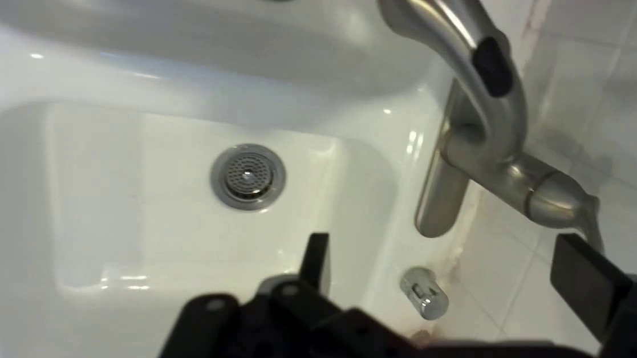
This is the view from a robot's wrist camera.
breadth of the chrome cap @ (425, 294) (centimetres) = 4.2
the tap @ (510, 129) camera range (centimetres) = 30.6
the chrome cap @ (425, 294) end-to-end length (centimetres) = 7.7
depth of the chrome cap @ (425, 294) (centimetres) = 53.4
